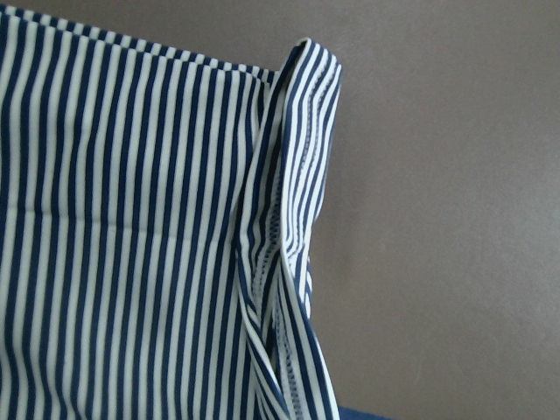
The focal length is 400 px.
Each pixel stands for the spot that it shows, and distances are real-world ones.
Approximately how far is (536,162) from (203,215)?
0.629 feet

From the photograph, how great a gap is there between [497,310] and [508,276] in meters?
0.021

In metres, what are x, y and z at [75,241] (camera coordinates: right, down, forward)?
(-0.084, 0.014, 0.165)

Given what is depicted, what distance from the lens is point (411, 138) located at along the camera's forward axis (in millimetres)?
209

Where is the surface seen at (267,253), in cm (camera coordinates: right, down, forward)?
(-0.6, 2.0, 17.7)

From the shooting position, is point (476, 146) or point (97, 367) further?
point (476, 146)

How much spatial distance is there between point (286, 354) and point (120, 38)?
0.148 m

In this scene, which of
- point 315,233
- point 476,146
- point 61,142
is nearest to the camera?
point 61,142

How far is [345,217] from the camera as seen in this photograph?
202 mm

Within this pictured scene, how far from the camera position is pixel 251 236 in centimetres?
17.7

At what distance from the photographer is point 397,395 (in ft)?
0.722

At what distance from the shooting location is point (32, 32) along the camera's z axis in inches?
6.15

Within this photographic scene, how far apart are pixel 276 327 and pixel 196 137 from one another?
88 mm

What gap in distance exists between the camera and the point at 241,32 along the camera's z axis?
182 mm

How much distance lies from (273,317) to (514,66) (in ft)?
0.615

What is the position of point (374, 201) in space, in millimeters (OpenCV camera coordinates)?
(47, -4, 206)

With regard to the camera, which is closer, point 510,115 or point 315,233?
point 315,233

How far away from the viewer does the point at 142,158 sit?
0.166 meters

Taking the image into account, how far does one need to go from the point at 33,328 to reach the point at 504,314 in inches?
9.47

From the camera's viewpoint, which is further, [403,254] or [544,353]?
[544,353]

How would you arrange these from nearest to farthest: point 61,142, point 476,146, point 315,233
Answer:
1. point 61,142
2. point 315,233
3. point 476,146

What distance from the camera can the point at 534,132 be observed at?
23.0 cm

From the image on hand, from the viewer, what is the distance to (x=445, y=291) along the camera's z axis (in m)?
0.223
